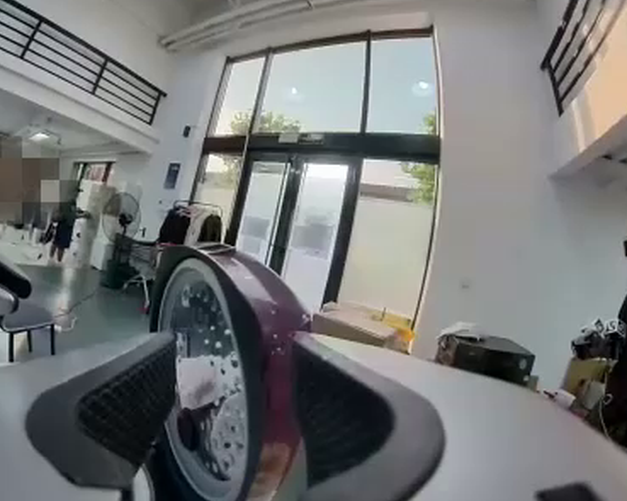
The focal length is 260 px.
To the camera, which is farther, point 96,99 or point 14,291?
point 96,99

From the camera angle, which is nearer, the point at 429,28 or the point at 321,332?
the point at 321,332

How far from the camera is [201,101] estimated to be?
11.973 ft

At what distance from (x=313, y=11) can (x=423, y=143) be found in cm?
271.7

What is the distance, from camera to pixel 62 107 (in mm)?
2113

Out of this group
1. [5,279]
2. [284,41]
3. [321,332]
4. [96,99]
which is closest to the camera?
[5,279]

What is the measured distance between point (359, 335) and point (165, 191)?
3.734m

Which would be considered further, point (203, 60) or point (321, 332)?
point (203, 60)

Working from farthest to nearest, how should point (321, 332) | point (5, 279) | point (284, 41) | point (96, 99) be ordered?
point (284, 41)
point (96, 99)
point (321, 332)
point (5, 279)

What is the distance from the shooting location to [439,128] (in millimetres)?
2876

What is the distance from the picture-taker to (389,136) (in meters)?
3.052

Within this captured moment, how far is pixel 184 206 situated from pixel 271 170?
1506 millimetres

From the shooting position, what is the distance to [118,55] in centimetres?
272.7

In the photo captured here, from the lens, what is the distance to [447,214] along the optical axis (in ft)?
8.719

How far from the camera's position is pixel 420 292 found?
2.888 m

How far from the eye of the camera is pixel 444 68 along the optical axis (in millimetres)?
2691

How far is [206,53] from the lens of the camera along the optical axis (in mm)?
3697

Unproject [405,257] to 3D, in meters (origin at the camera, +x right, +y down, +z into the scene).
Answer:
(1.023, 0.086, 2.981)

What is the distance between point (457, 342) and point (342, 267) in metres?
1.614

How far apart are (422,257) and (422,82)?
86.31 inches

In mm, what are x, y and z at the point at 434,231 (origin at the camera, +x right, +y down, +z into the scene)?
(1294, -173, 2807)

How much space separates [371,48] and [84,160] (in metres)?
6.567

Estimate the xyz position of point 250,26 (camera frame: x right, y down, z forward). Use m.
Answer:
(-0.816, -3.773, 3.309)
